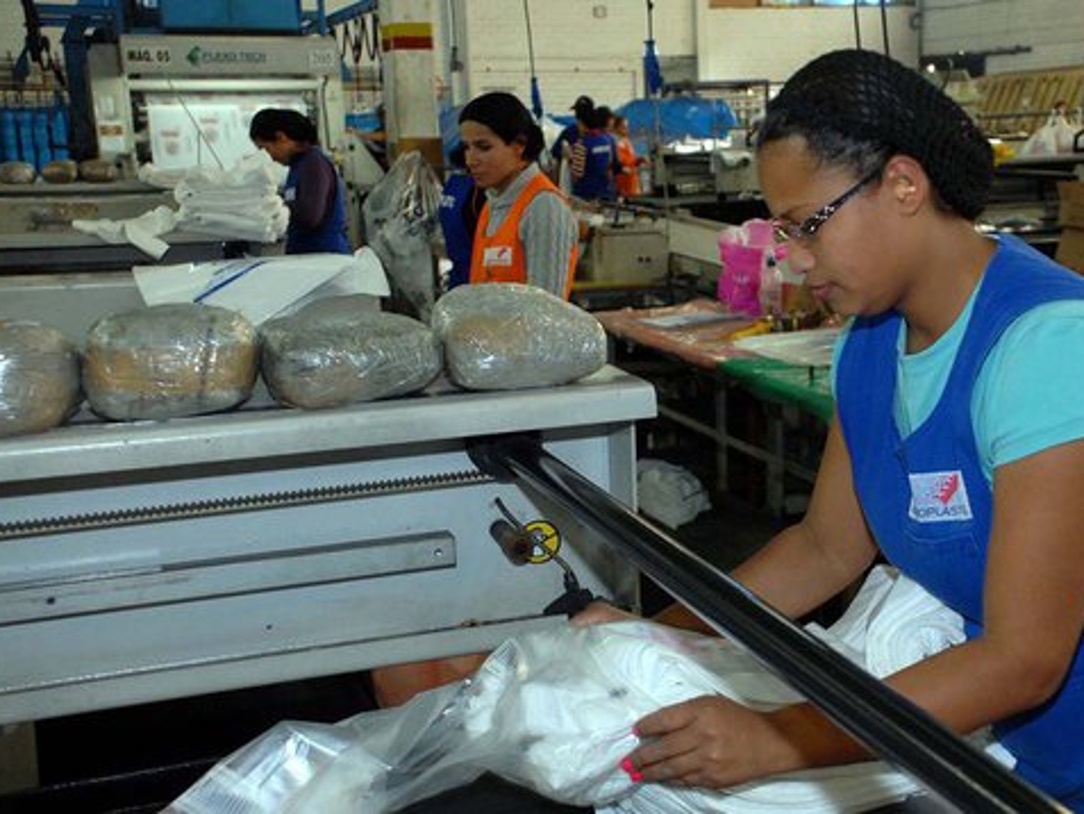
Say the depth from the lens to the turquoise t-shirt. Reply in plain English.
Around 1.9 m.

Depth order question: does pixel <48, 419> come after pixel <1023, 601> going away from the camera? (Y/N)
Y

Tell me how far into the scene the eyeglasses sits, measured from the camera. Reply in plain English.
2.0 m, roughly.

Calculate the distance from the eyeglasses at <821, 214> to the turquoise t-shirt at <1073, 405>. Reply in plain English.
Around 0.4 m.

